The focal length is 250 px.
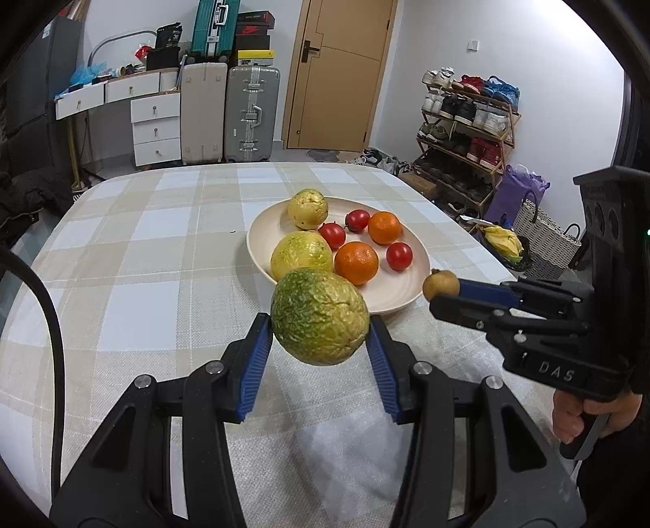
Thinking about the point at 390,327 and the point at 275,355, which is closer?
the point at 275,355

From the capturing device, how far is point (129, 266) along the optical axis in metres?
0.21

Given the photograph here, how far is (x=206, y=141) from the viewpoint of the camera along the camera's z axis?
1443mm

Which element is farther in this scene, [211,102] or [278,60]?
[278,60]

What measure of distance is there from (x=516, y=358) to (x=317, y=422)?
0.13 meters

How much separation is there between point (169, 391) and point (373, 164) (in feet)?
7.50

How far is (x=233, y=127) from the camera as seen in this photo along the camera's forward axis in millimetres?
1445

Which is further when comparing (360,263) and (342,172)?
(342,172)

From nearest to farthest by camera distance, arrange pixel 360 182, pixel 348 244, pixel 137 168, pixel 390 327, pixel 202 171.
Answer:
pixel 390 327, pixel 348 244, pixel 202 171, pixel 360 182, pixel 137 168

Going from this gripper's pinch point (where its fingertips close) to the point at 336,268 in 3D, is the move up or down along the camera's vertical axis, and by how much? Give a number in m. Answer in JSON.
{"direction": "up", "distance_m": 0.022}

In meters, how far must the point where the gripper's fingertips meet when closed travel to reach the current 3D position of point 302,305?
0.03

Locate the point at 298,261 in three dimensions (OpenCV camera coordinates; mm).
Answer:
(-15, 5, 191)

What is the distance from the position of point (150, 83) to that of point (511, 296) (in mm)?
1835

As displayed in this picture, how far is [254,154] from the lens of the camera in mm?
1613

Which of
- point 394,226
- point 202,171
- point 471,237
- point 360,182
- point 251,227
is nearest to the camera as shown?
point 251,227

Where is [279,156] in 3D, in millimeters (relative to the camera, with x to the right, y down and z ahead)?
(-335, -835, 2001)

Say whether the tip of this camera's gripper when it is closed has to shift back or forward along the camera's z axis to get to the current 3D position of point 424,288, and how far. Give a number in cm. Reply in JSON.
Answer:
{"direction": "forward", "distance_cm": 3.4}

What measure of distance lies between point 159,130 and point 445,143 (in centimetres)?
188.8

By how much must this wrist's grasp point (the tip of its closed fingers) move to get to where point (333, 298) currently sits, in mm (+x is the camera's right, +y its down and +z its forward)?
(6, -16, -27)

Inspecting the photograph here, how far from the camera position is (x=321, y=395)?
154mm

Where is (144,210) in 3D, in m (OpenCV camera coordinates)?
(-0.252, -0.063, 0.295)

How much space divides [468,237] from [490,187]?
129.2 cm

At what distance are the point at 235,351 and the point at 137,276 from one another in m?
0.19

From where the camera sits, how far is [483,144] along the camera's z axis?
1148mm

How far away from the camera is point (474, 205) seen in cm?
133.8

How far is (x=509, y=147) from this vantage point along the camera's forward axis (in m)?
1.11

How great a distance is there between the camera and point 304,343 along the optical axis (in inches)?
3.94
